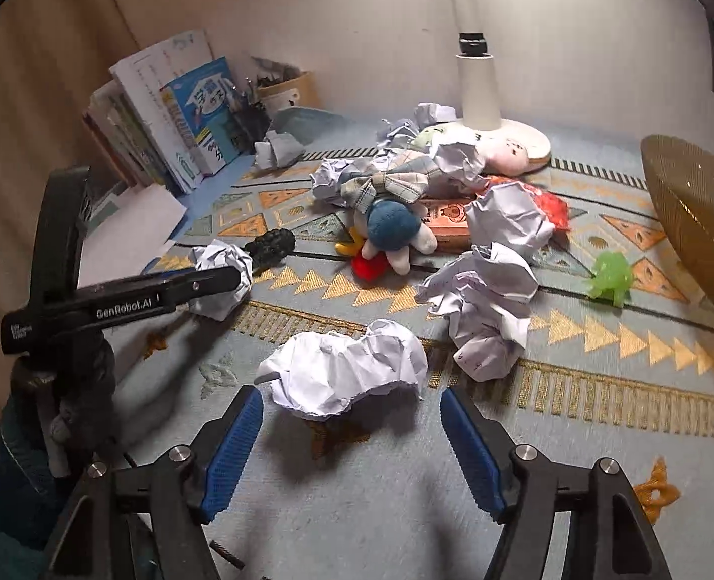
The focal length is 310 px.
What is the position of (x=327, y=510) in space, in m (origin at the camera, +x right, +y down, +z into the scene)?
(-0.016, 0.124, 0.142)

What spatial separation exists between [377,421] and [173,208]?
446 millimetres

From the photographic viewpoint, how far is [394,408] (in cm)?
17.5

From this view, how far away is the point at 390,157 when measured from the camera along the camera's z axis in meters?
0.27

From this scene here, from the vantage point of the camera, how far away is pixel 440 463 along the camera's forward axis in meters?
0.15

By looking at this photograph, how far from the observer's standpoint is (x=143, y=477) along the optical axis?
0.06 m

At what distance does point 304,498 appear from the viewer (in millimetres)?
149

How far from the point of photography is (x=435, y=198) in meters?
0.26

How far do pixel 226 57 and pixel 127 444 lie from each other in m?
0.65

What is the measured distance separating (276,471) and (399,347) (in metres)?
0.11

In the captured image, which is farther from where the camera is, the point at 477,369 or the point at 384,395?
the point at 384,395

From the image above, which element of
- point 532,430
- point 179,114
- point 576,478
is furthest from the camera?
point 179,114

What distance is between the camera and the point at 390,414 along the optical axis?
173mm

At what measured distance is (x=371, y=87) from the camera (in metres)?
0.42

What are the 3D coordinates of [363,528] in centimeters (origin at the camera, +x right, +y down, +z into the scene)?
(0.5, 12.9, 13.2)

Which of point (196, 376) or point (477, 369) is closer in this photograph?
point (477, 369)

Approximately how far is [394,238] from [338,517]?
0.18 m

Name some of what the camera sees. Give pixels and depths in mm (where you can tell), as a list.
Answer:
- gold bowl (698,215)
- blue-headed plush (394,238): 213 mm
- lamp (479,90): 302 mm
- green toy (610,275): 166 mm
